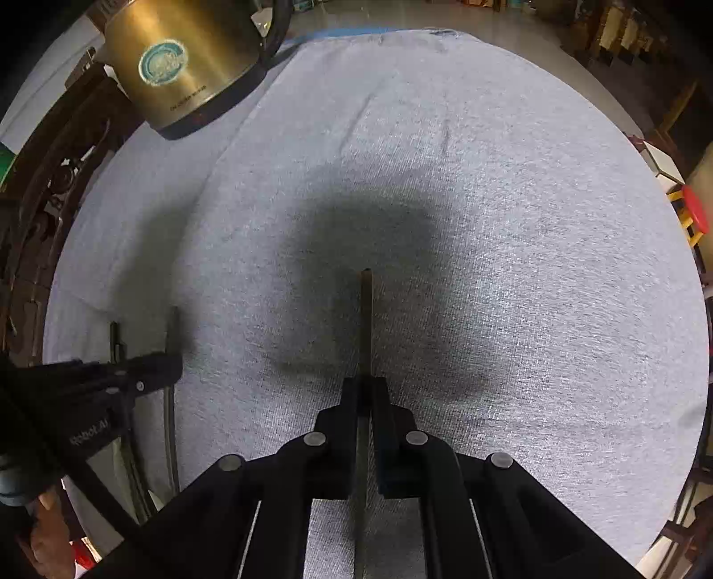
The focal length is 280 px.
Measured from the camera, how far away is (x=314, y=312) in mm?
137

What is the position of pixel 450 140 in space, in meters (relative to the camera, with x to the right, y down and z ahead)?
(0.059, -0.115, 0.148)

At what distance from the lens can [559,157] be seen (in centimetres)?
13.4

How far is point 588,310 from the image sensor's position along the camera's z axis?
0.371ft

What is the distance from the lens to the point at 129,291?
0.167 m

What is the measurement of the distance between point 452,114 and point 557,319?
15.7 centimetres

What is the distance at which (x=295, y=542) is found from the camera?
0.042 meters

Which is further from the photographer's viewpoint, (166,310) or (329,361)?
(166,310)

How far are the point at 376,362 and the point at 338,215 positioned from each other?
8.3 centimetres

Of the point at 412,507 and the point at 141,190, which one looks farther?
the point at 141,190

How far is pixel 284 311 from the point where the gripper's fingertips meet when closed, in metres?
0.057

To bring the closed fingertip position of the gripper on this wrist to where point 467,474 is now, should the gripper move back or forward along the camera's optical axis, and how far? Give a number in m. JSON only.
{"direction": "back", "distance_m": 0.063}

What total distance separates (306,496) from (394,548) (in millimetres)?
93

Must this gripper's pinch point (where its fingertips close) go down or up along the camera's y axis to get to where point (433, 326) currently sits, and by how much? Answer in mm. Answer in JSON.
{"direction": "up", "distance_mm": 31}

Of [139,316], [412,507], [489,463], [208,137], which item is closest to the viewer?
[489,463]

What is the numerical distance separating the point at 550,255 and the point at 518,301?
0.119 feet

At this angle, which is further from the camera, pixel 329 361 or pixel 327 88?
pixel 327 88

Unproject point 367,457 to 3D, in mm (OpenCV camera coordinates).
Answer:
(3, 68, 118)

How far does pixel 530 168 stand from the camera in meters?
0.135

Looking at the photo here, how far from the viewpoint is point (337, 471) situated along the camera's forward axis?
0.228 ft

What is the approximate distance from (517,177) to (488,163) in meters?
0.020

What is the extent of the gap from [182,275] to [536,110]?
0.306 m

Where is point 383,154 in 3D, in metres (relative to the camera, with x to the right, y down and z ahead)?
(0.014, -0.101, 0.152)

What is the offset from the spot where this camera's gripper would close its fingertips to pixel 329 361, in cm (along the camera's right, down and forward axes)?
(-1.6, -1.3, 0.2)

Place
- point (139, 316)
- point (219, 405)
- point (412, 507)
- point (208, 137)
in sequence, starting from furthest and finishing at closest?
point (208, 137) → point (139, 316) → point (219, 405) → point (412, 507)

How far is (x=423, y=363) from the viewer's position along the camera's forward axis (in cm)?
12.4

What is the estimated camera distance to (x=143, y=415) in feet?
0.467
